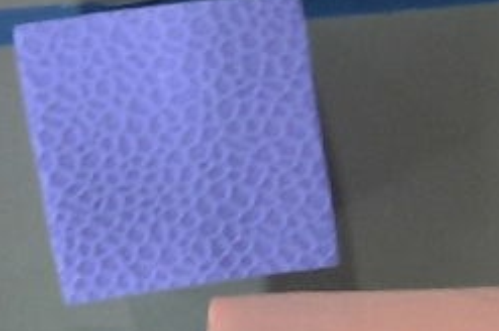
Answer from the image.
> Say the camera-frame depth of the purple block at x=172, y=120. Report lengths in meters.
0.203
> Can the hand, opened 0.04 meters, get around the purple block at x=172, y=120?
no
